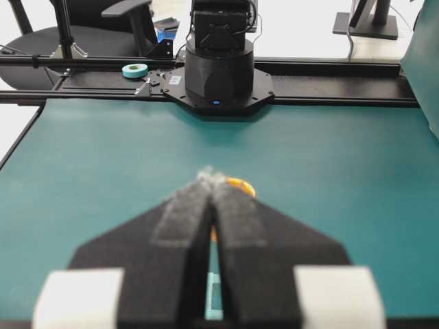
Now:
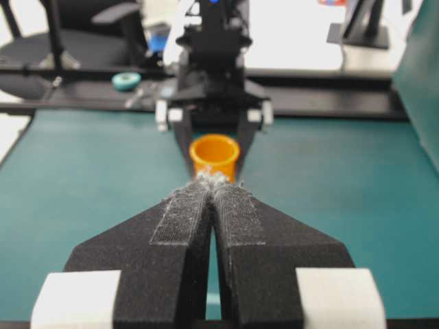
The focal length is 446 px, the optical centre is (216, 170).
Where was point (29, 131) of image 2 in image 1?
[39, 120]
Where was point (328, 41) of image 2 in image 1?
[334, 31]
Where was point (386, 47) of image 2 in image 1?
[394, 36]
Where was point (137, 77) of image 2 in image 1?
[145, 67]
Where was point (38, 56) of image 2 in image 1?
[47, 49]
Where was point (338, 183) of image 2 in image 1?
[347, 166]
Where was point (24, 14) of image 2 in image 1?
[32, 10]
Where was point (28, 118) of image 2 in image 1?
[38, 107]
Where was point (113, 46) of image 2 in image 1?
[121, 41]
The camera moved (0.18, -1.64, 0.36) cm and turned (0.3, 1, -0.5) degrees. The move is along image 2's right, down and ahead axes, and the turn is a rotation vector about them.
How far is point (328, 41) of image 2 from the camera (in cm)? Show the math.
Match in image 1: (334, 31)
Lens distortion: small
Corrected for the turn = (334, 31) rotated by (-0.3, -1, 0.5) degrees = (327, 35)
Parallax in y = 35 - 41 = -6 px, too small to triangulate
Depth by eye ~ 106.4 cm
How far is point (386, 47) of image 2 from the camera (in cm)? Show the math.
Match in image 1: (394, 36)
Lens distortion: small
Corrected for the turn = (394, 36) rotated by (-0.3, -1, 0.5) degrees = (386, 41)
Parallax in y = 41 - 47 = -6 px, too small to triangulate
Depth by eye ~ 103.7 cm
